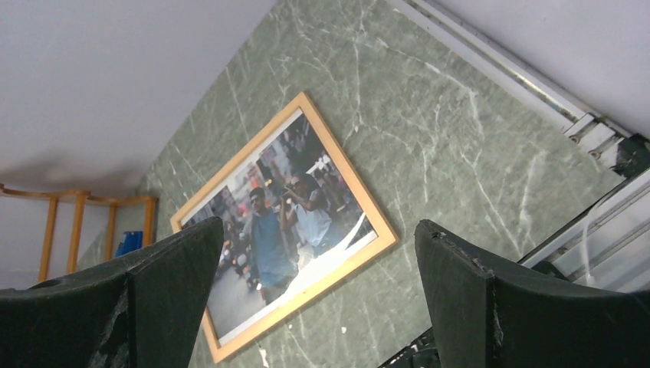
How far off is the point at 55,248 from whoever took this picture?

79.5 centimetres

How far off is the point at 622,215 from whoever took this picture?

38.8 centimetres

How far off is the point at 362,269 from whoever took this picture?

53.9 centimetres

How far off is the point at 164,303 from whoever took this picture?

9.8 centimetres

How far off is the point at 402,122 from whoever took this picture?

54.8 centimetres

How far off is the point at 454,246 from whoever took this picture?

10.5 centimetres

